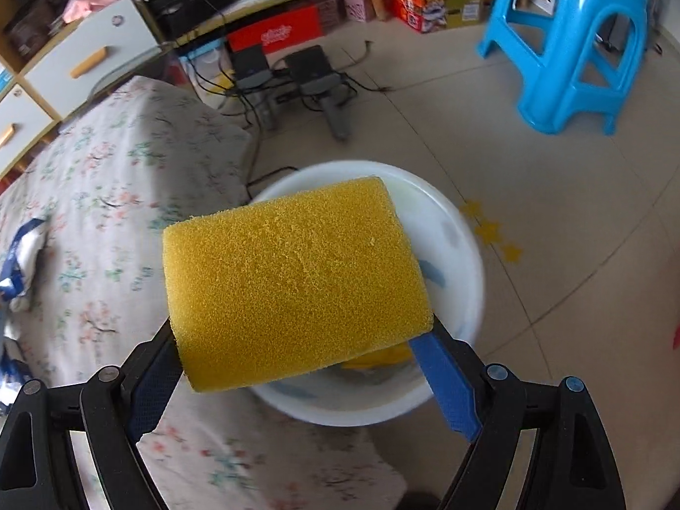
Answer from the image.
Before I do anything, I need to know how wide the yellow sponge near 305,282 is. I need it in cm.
5.7 cm.
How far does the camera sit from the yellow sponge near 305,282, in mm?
93 mm.
